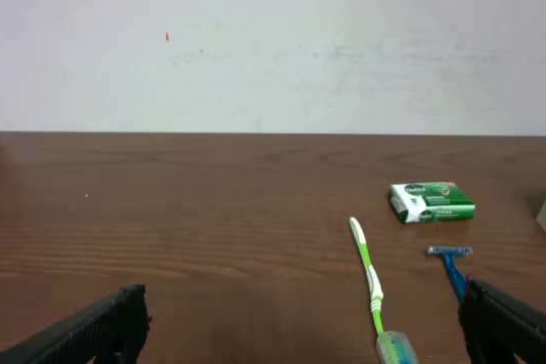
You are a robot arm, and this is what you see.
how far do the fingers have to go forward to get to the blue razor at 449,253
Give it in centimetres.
20.2

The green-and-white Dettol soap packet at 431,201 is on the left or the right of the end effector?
right

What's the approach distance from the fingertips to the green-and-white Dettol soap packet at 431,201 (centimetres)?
26.6

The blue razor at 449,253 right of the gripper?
Yes.

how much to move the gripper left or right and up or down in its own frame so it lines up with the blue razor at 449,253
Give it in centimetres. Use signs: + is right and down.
(15.7, 14.2)

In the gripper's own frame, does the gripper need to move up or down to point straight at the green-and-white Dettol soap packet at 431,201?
down

